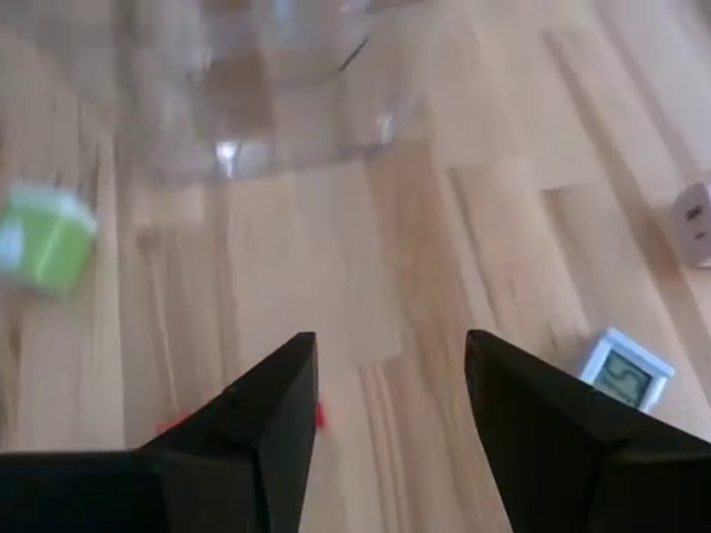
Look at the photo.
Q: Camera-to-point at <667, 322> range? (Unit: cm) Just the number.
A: 24.1
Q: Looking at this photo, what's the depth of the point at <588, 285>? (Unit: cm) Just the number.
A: 24.5
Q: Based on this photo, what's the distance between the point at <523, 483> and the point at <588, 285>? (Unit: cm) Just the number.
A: 19.0
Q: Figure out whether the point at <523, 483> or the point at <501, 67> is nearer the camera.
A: point at <523, 483>
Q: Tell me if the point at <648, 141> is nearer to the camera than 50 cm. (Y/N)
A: Y
